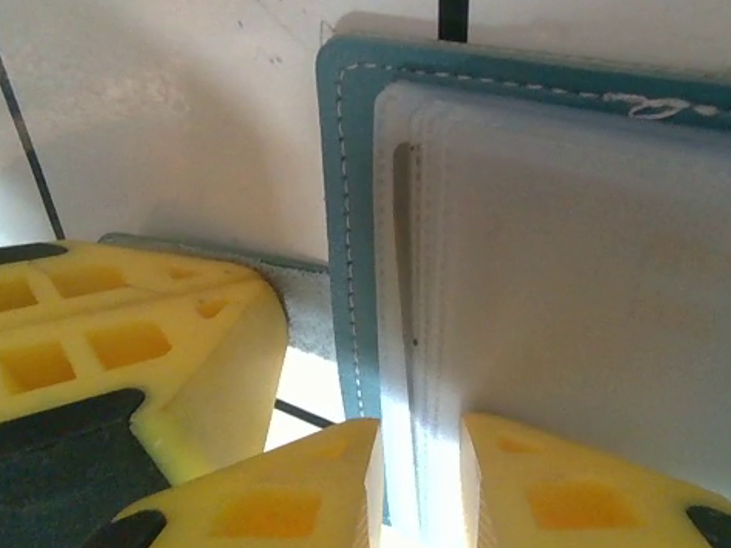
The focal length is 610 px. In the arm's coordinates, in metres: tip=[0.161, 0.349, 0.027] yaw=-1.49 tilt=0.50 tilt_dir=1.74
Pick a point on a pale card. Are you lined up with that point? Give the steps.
Pale card: at (640, 312)
Spot straight below the gripper: (439, 422)
Gap right in the image ≈ 0.027 m
Gap up in the image ≈ 0.031 m
Image right, in the arm's axes = (cos(yaw), sin(yaw)) = (cos(-1.49), sin(-1.49)) = (0.081, -0.997)
Image up, in the arm's axes = (-sin(yaw), cos(yaw)) = (0.997, 0.081)
Move = gap right · image right + gap up · image up = 0.027 · (0.081, -0.997) + 0.031 · (0.997, 0.081) = (0.033, -0.024) m
Target = tip + move = (0.161, 0.349) + (0.033, -0.024) = (0.194, 0.325) m
Length of the move = √(0.033² + (-0.024)²) = 0.041 m
Lined up (within 0.02 m)? 0.041 ≥ 0.02, so no
